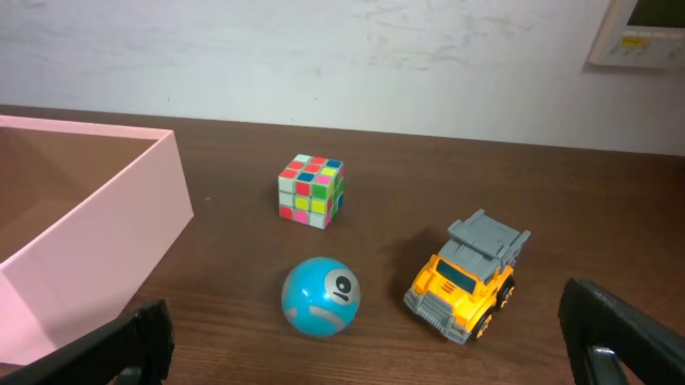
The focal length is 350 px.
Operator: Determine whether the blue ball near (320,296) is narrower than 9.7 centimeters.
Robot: Yes
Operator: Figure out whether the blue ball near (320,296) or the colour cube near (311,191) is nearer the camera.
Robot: blue ball
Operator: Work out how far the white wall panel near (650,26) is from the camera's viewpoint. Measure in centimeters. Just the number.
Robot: 48.2
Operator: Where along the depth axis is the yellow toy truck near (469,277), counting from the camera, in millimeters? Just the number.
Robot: 252
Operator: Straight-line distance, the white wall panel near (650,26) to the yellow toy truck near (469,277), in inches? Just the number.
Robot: 19.9
